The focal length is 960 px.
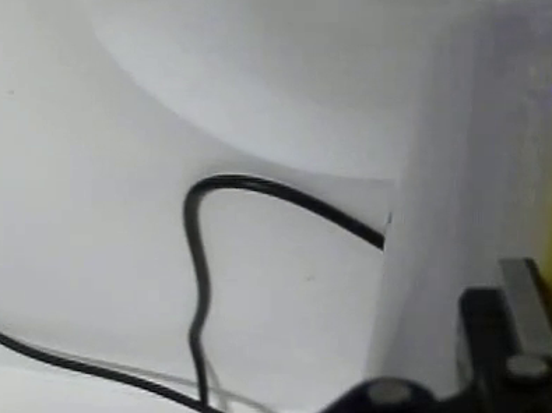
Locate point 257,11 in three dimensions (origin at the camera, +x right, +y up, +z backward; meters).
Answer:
(-0.006, 0.075, -0.373)

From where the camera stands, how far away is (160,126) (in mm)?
458

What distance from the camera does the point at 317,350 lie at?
0.61 metres

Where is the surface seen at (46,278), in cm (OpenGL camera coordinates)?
(-14.2, -4.6, -62.5)

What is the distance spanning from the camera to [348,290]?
21.19 inches

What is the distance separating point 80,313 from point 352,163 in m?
0.30

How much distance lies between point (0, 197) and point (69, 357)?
20.5 cm

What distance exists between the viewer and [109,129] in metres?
0.47

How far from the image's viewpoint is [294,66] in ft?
1.28

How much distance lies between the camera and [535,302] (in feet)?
0.48

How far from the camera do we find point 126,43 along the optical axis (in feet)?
1.29

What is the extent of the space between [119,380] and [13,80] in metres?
0.31

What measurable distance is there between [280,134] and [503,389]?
0.30 m

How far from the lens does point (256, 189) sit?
0.47 m

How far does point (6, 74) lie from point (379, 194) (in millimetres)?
180

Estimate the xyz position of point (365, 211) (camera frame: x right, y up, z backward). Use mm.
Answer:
(45, -3, -470)

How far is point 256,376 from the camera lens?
670mm

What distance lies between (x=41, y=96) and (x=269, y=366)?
0.876ft
